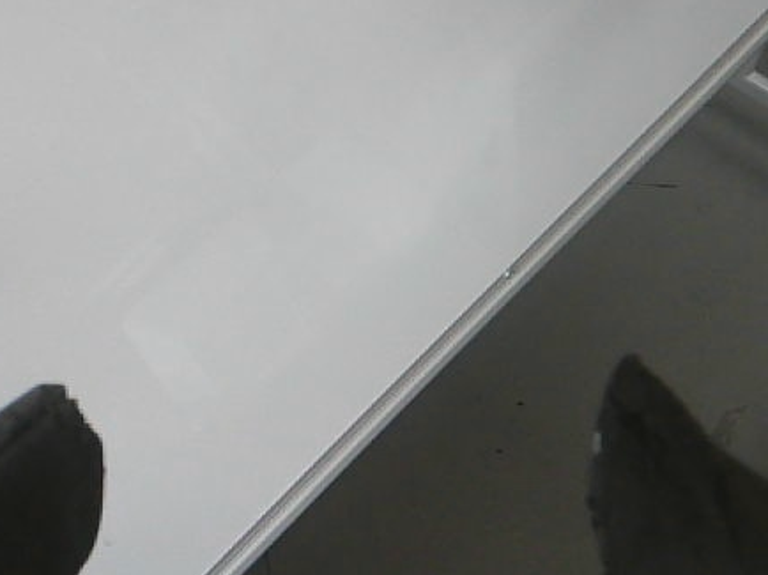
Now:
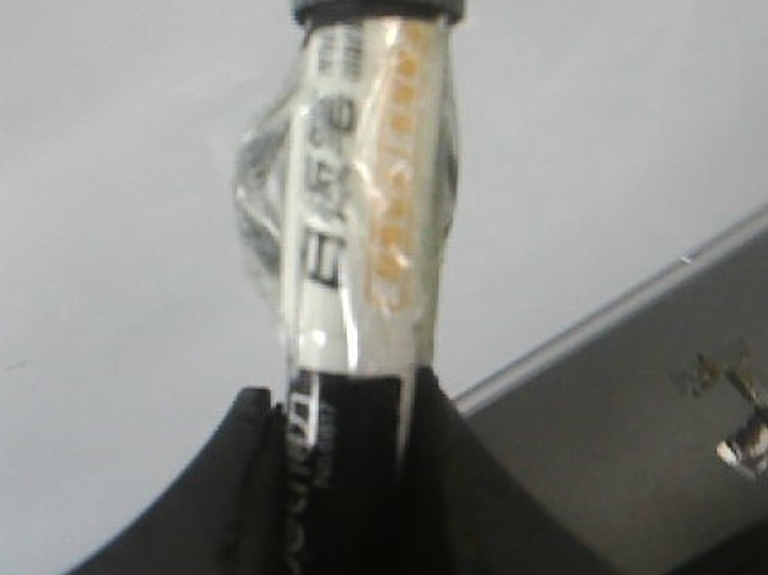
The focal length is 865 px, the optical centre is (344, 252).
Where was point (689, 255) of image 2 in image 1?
[502, 273]
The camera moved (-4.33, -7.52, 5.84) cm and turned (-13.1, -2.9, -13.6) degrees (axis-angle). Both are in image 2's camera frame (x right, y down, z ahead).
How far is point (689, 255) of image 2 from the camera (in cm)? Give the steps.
In image 1: (502, 273)
Lens distortion: small
Without the rotation = (502, 273) rotated by (13.1, 2.9, 13.6) degrees = (565, 117)
Shift in y = 117 - 255 = -138 px
Pixels from centre = 117 - 252 = -135 px
Depth = (focal length · move down - pixels from centre · move ahead) / shift = (865 · (-7.52) - (-135) · 5.84) / (-138) = (-6504.8 - (-788.4)) / (-138) = -5716.4 / (-138) = 41.4 cm
